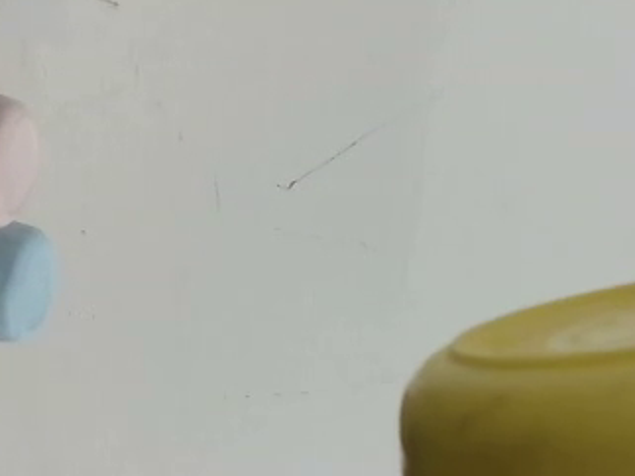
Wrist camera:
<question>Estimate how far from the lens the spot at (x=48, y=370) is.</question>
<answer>84.0 cm</answer>
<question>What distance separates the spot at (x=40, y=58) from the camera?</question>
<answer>67.6 cm</answer>
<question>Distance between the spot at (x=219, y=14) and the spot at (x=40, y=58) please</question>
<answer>11.2 cm</answer>
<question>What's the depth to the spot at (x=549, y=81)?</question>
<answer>61.6 cm</answer>
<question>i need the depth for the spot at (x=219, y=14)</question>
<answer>63.3 cm</answer>
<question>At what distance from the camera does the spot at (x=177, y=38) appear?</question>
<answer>64.8 cm</answer>
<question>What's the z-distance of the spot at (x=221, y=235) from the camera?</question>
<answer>72.7 cm</answer>
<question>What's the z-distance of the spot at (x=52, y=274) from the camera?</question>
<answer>58.9 cm</answer>
